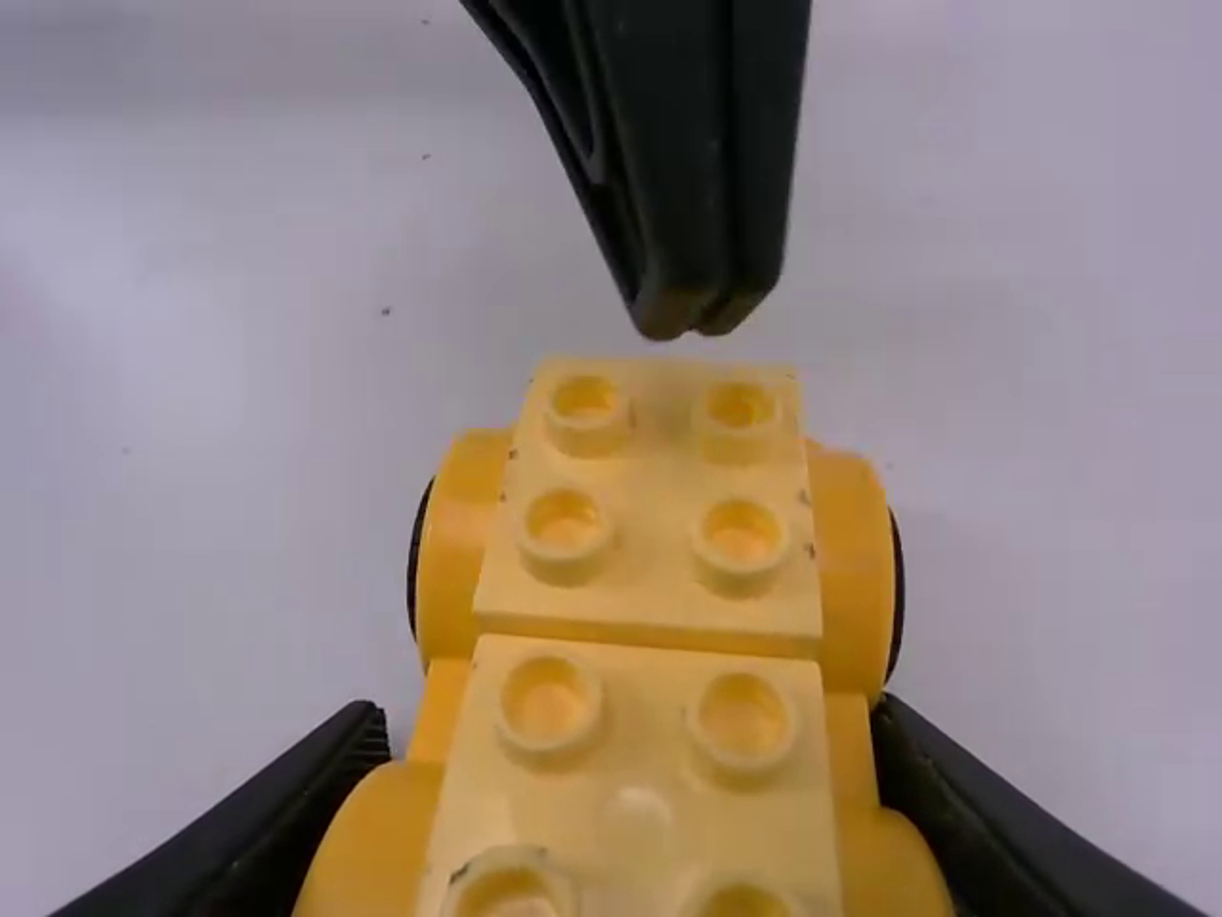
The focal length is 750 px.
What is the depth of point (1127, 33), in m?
0.254
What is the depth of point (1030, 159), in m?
0.202
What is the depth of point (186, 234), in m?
0.189
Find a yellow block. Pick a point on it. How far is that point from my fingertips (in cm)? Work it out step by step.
Where the fingertips would meet: pixel (618, 742), depth ~ 9.5 cm
Yellow block: pixel (625, 778), depth ~ 6.3 cm
Forward = object depth - fingertip depth = 6.3 - 9.5 = -3.2 cm
Right of the fingertips ~ 0.0 cm
Down from the fingertips ~ -0.9 cm
Straight-line distance = sqrt(forward**2 + right**2 + down**2) = sqrt((-3.2)**2 + 0.0**2 + (-0.9)**2) = 3.3 cm
